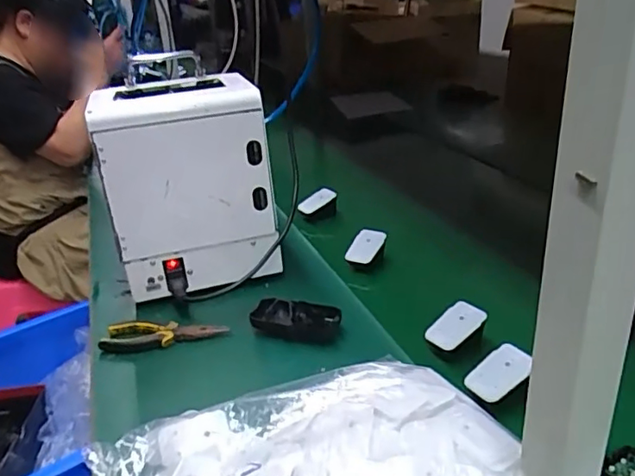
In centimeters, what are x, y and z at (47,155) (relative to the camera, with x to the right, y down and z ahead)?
(-63.4, -19.4, 134.7)

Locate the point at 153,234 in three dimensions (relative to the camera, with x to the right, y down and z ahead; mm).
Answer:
(-219, -5, 762)

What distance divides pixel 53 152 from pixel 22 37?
0.981ft

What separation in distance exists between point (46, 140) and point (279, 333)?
35.90 inches

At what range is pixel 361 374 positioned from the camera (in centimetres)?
54.1

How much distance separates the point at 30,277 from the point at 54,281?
58mm

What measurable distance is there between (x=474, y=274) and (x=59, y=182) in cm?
101.0

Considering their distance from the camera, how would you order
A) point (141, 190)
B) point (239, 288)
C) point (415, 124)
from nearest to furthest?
point (141, 190) < point (239, 288) < point (415, 124)

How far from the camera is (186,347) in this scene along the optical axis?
71.6cm

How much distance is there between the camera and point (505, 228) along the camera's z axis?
6.988ft

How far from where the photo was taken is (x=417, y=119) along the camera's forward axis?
1.673 metres

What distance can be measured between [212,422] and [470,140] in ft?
3.510

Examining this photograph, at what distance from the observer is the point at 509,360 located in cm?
59.4

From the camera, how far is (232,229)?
2.594ft

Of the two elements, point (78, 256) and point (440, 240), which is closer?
point (440, 240)

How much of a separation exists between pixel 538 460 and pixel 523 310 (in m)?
0.503

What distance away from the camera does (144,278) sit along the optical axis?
78.8 centimetres

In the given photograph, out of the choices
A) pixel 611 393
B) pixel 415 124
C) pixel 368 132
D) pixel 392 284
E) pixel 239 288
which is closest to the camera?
pixel 611 393

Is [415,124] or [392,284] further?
[415,124]

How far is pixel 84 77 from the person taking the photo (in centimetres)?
142.3

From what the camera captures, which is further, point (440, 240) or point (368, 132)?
point (368, 132)

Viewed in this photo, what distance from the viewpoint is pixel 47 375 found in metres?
0.964

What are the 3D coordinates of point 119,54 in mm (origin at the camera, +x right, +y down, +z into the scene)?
(-475, -440, 1373)
